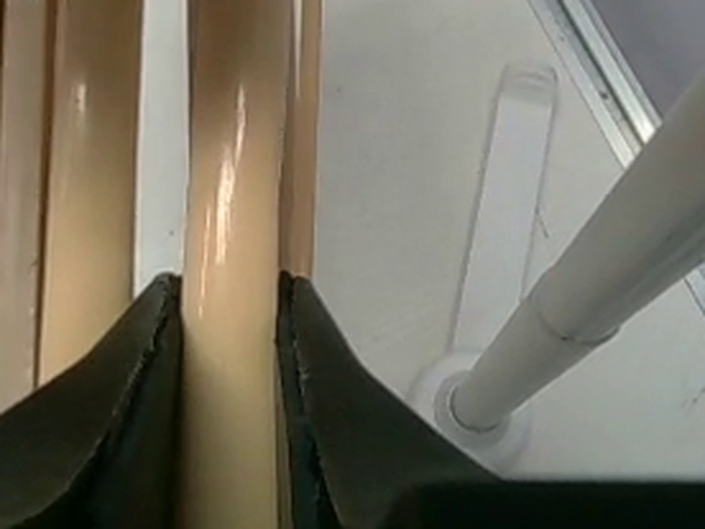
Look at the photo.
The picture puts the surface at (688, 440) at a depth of 51.4 cm.
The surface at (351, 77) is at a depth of 55.0 cm.
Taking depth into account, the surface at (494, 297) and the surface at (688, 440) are 11.8 cm apart.
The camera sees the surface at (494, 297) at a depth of 51.0 cm.
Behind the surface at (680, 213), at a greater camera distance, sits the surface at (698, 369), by 35.7 cm.
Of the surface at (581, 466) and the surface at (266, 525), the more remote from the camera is the surface at (581, 466).
